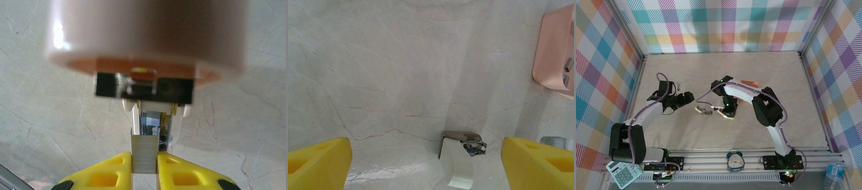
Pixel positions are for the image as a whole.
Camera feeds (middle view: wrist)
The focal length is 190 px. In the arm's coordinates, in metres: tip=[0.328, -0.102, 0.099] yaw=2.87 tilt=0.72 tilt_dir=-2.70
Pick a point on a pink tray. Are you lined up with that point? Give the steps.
Pink tray: at (554, 52)
Going straight down, the gripper lands at: (372, 116)
Offset right in the picture ≈ 0.251 m
Offset up in the picture ≈ 0.068 m
Picture right, in the arm's axes = (cos(yaw), sin(yaw)) = (cos(2.87), sin(2.87)) = (-0.963, 0.268)
Picture up, in the arm's axes = (-sin(yaw), cos(yaw)) = (-0.268, -0.963)
Move = offset right × picture right + offset up × picture up = 0.251 × (-0.963, 0.268) + 0.068 × (-0.268, -0.963) = (-0.260, 0.002) m
Target = tip + move = (0.328, -0.102) + (-0.260, 0.002) = (0.068, -0.100) m
Distance to move = √((-0.260)² + 0.002²) = 0.260 m
Lined up (within 0.02 m)? 0.260 ≥ 0.02, so no
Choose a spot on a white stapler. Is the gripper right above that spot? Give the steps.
White stapler: at (458, 164)
Going straight down, the gripper lands at: (372, 116)
Offset right in the picture ≈ 0.040 m
Offset up in the picture ≈ -0.027 m
Picture right, in the arm's axes = (cos(yaw), sin(yaw)) = (cos(2.87), sin(2.87)) = (-0.963, 0.268)
Picture up, in the arm's axes = (-sin(yaw), cos(yaw)) = (-0.268, -0.963)
Move = offset right × picture right + offset up × picture up = 0.040 × (-0.963, 0.268) + (-0.027) × (-0.268, -0.963) = (-0.031, 0.037) m
Target = tip + move = (0.328, -0.102) + (-0.031, 0.037) = (0.297, -0.065) m
Distance to move = √((-0.031)² + 0.037²) = 0.048 m
Lined up (within 0.02 m)? 0.048 ≥ 0.02, so no
